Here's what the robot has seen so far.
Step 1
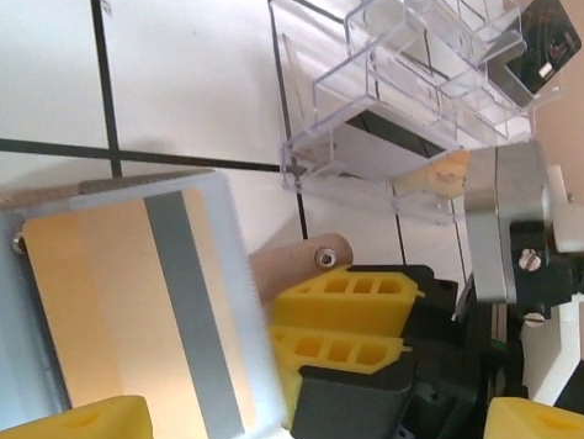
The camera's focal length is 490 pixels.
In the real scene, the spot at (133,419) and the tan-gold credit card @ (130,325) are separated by 6.6 centimetres, point to point.
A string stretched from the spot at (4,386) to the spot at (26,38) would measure 10.7 centimetres.
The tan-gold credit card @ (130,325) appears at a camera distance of 14.9 centimetres.
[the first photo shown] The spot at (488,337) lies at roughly 16.7 centimetres from the camera.
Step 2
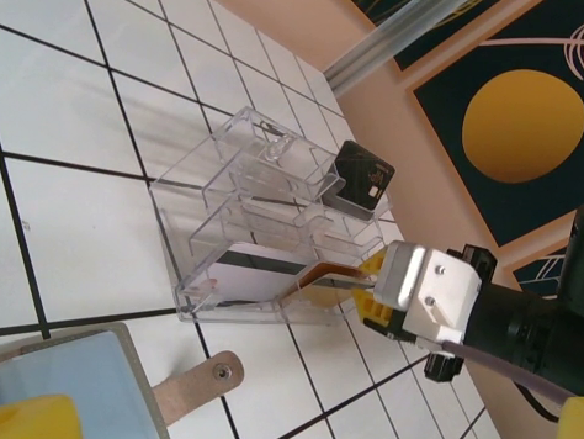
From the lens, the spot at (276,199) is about 48.4 centimetres away.
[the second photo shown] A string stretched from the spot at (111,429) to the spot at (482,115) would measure 72.7 centimetres.
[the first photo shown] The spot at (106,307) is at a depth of 14.5 centimetres.
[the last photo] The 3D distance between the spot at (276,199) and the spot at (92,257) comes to 23.0 centimetres.
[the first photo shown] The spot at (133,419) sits 8.6 centimetres from the camera.
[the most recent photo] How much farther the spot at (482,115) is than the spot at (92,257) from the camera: 49.7 centimetres.
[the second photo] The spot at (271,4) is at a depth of 69.8 centimetres.
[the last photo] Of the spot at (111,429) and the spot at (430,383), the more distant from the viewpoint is the spot at (430,383).
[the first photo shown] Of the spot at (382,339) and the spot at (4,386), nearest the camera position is the spot at (4,386).
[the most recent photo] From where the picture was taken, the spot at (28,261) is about 24.8 centimetres away.
